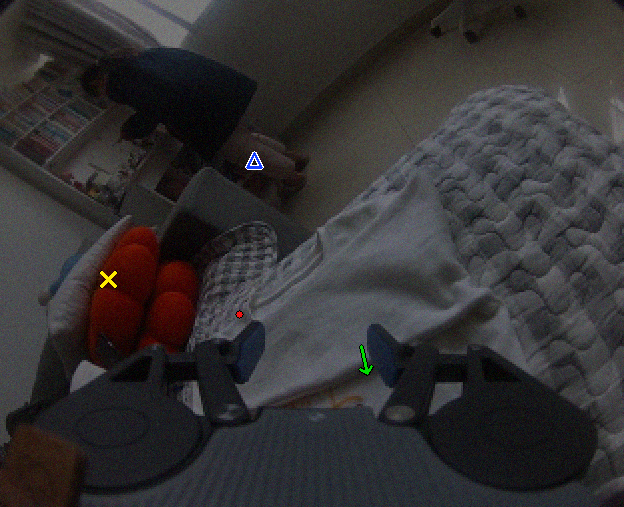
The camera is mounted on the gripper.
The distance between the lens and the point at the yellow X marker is 47.6 centimeters.
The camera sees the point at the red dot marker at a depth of 37.1 centimeters.
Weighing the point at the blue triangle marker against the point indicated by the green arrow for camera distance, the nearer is the point indicated by the green arrow.
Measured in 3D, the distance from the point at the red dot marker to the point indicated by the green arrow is 23.3 centimeters.
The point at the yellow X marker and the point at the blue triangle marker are 94.0 centimeters apart.
